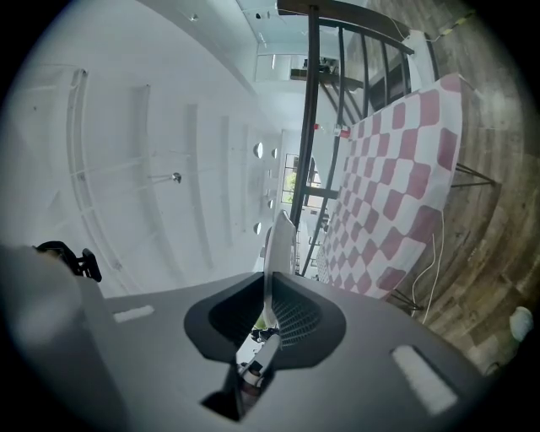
Looking at pixel (359,160) and pixel (374,187), what sits nearer the lens is pixel (374,187).
Comparing pixel (384,249) with pixel (372,252), the nearer to the camera is pixel (384,249).
Seen from the camera, pixel (376,197) lies at a depth of 386 mm.
For pixel (373,240) versus pixel (359,161), the deeper object is pixel (359,161).
The direct distance between pixel (374,187) and pixel (384,249) works out to 233 mm.
From pixel (359,161) to pixel (373,240) it is 387 mm.
Between pixel (359,160) and pixel (376,197), the distance is 257 mm.
